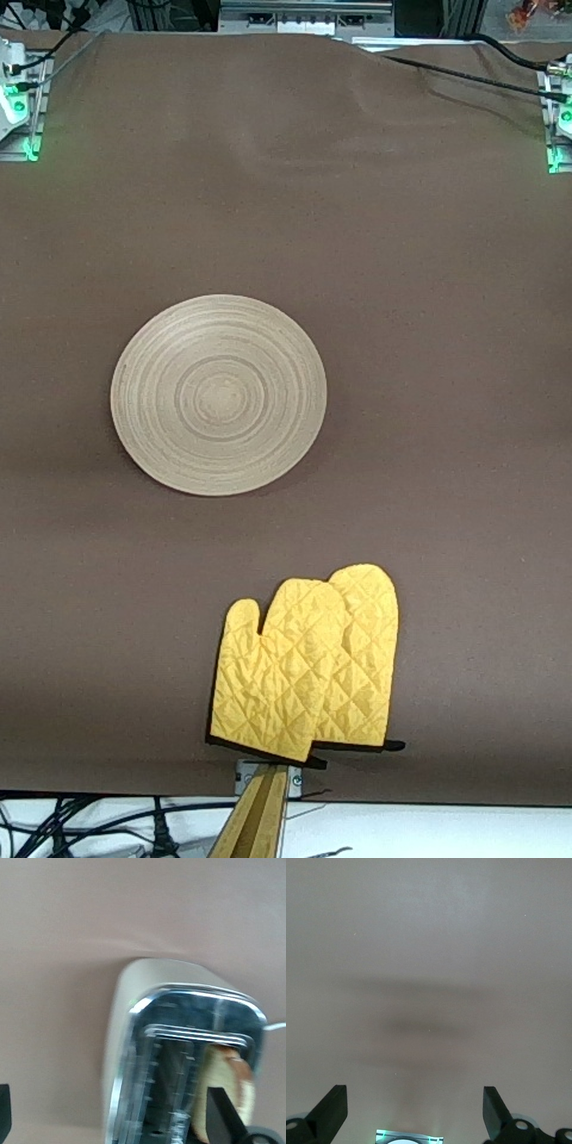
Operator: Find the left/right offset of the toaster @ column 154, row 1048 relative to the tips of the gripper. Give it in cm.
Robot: right by 3.4
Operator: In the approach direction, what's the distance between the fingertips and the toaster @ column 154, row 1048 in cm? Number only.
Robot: 17.4
